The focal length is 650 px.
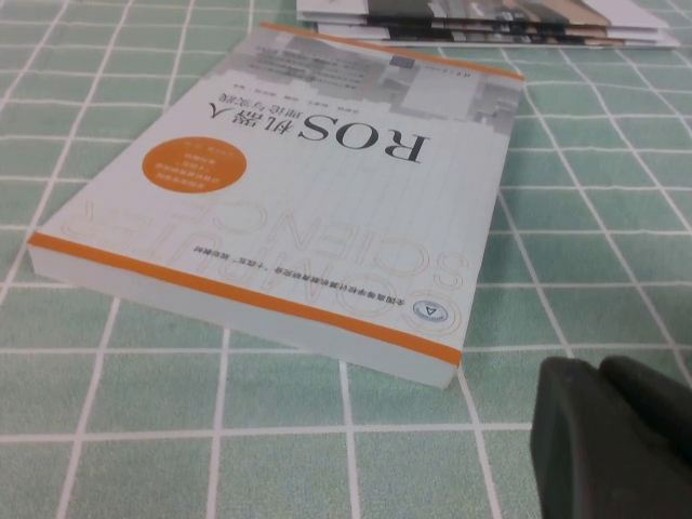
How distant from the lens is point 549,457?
104 mm

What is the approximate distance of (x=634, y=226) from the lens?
349 mm

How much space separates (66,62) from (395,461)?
36.2cm

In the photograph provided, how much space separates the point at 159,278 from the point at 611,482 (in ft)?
0.746

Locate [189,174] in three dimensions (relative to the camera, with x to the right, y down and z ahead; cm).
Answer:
(-7.4, -4.6, 32.5)

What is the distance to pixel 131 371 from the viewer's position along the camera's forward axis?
260mm

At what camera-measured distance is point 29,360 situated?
261 mm

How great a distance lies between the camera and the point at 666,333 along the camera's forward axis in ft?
0.961

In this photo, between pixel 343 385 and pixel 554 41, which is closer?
pixel 343 385

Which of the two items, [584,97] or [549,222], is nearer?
[549,222]

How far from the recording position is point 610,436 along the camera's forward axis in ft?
0.273

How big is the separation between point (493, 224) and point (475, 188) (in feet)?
0.073

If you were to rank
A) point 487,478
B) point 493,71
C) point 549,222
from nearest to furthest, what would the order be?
1. point 487,478
2. point 549,222
3. point 493,71

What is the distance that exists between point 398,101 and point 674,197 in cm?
16.6

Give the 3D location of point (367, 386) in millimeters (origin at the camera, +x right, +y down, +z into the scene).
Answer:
(11, 47, 261)

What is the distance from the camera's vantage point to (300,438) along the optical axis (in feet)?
0.795

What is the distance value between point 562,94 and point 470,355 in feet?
0.843

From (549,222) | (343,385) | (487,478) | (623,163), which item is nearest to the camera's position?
(487,478)

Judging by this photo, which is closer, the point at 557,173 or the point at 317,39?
the point at 557,173

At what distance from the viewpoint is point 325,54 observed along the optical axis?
0.439 m

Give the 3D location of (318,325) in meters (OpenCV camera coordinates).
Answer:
(-0.008, 0.023, 0.262)

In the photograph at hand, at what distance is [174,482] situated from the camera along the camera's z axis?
227 mm

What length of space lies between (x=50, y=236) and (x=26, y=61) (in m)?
0.225
